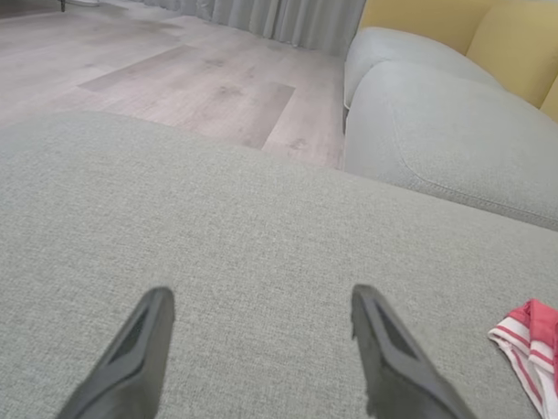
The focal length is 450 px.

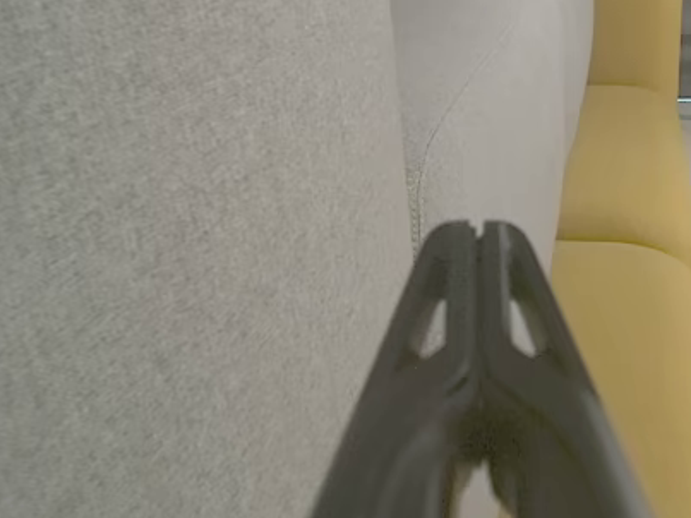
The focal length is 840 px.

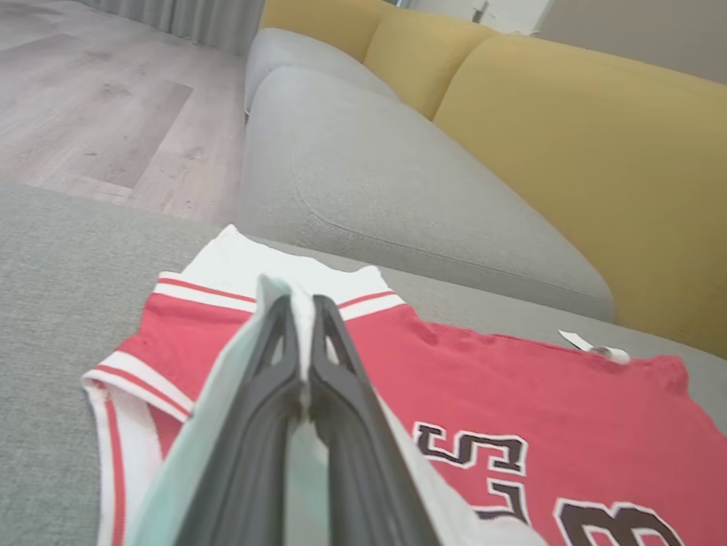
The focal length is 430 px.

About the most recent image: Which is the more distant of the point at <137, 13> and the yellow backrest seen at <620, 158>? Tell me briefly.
That would be the point at <137, 13>.
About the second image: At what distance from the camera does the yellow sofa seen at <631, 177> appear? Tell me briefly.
Maybe 2016 mm.
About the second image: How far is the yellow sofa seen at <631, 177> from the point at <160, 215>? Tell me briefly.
The distance is about 1978 mm.
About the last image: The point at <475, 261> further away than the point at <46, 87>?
no
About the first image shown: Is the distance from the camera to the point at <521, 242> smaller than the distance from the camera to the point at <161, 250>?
no
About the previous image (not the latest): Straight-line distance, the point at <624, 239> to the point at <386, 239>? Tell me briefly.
Around 1536 mm.
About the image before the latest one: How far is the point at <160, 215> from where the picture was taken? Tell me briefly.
Close to 200 mm.
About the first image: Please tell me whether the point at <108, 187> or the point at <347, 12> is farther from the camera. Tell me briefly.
The point at <347, 12>, it's more distant.
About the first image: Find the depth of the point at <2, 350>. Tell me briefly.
The camera is 199 mm from the point at <2, 350>.
